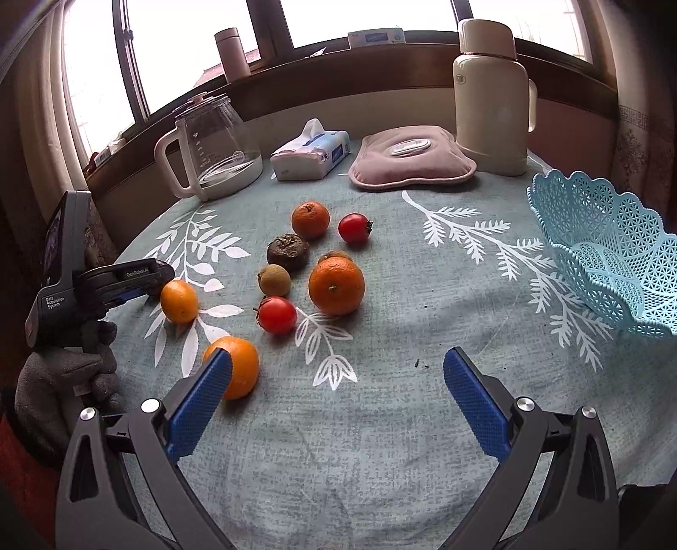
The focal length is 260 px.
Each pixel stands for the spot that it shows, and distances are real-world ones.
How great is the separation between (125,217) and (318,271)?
0.977 meters

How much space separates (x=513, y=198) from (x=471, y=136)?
12.7 cm

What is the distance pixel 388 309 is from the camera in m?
0.180

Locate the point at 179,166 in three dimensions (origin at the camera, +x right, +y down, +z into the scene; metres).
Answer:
(-0.455, -0.324, 0.611)

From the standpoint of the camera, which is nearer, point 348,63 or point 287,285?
point 287,285

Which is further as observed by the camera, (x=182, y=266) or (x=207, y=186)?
(x=207, y=186)

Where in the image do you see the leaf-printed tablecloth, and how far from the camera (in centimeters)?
[381,380], 14.4 centimeters

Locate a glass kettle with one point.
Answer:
[216,148]

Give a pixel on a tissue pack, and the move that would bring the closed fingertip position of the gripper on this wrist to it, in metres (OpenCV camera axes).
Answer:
[311,150], offset (-0.038, -0.230, 0.233)

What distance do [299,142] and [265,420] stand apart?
1.351 ft

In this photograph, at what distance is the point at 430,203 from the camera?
0.867 ft

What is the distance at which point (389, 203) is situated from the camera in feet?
0.917

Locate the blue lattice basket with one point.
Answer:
[601, 237]

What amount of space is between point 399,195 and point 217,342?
0.243 m

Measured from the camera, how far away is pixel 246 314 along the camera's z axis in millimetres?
206

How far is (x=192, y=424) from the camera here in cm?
6.9

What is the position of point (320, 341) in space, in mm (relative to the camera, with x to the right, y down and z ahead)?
(-10, 43, 172)

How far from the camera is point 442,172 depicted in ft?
0.909

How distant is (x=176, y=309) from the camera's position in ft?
0.642

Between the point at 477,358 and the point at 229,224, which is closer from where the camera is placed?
the point at 477,358

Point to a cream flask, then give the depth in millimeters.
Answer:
(493, 97), 242 millimeters

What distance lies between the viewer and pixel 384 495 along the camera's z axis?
91mm
